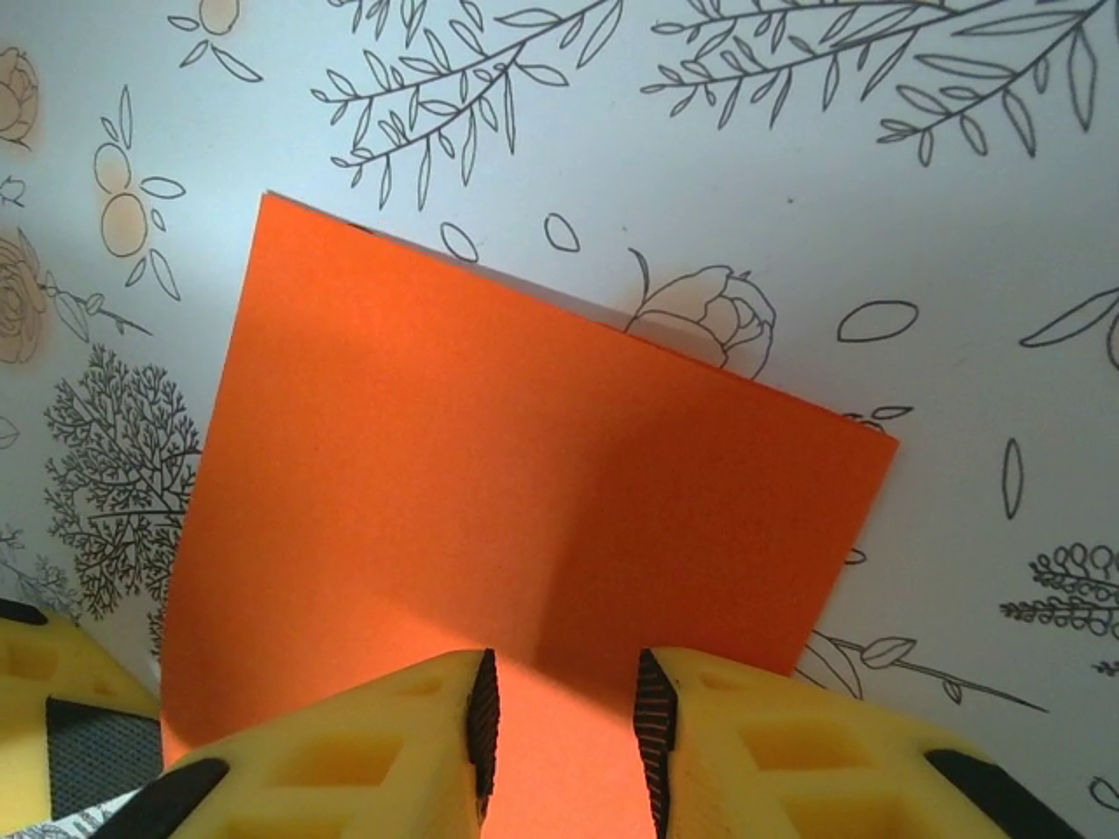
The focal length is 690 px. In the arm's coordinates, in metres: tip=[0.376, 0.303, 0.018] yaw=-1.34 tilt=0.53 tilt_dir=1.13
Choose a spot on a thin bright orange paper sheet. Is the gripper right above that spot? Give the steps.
Thin bright orange paper sheet: at (448, 464)
Going straight down, the gripper lands at: (582, 669)
Offset right in the picture ~ -0.020 m
Offset up in the picture ~ 0.028 m
Picture right, in the arm's axes = (cos(yaw), sin(yaw)) = (cos(-1.34), sin(-1.34)) = (0.229, -0.973)
Picture up, in the arm's axes = (-sin(yaw), cos(yaw)) = (0.973, 0.229)
Move = offset right * picture right + offset up * picture up = -0.020 * (0.229, -0.973) + 0.028 * (0.973, 0.229) = (0.023, 0.026) m
New position = tip + move = (0.376, 0.303) + (0.023, 0.026) = (0.399, 0.329) m
Length of the move = sqrt(0.023**2 + 0.026**2) = 0.035 m
Lined up (within 0.02 m)? 0.035 >= 0.02, so no
